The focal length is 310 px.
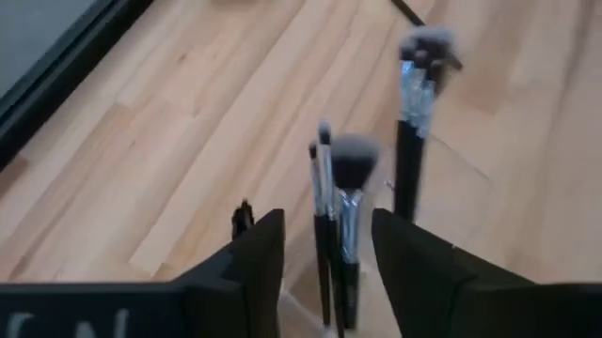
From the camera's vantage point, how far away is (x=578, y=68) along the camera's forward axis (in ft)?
0.920

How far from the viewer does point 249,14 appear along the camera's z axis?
29.3 cm

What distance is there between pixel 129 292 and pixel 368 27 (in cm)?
30.9

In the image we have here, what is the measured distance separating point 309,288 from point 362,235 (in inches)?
2.18

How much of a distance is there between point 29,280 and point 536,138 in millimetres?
413

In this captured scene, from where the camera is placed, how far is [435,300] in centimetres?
6.5

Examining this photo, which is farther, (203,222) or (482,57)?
(482,57)

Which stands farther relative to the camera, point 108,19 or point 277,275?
point 108,19

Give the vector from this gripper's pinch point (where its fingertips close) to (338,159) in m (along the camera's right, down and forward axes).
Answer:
(0.006, -0.025, 0.036)

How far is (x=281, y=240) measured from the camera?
0.314 feet

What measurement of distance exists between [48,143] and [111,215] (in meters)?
0.087

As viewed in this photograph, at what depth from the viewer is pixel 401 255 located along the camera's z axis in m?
0.081

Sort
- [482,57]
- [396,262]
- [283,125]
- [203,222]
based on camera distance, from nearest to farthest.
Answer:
[396,262]
[203,222]
[283,125]
[482,57]

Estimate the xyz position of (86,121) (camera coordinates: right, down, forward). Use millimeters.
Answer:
(-185, -43, 257)

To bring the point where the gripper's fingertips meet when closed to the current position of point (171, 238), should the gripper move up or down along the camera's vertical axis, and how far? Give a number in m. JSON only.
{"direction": "down", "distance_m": 0.032}

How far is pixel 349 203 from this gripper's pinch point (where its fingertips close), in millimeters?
41

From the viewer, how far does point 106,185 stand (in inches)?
9.45

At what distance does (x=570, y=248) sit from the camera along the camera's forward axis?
0.231 meters

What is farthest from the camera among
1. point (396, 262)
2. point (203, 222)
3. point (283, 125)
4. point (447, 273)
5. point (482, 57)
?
point (482, 57)

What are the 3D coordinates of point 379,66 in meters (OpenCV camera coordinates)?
(0.070, -0.097, 0.278)

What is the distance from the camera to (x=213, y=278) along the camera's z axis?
0.061 m

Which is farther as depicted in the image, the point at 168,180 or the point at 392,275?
the point at 168,180

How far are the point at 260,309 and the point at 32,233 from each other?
0.821 feet

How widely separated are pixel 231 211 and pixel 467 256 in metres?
0.191

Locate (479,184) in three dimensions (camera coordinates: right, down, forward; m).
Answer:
(0.142, 0.010, 0.245)

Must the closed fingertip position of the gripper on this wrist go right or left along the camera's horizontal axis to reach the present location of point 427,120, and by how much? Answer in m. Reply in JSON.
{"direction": "right", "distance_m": 0.054}

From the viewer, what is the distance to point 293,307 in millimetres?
215
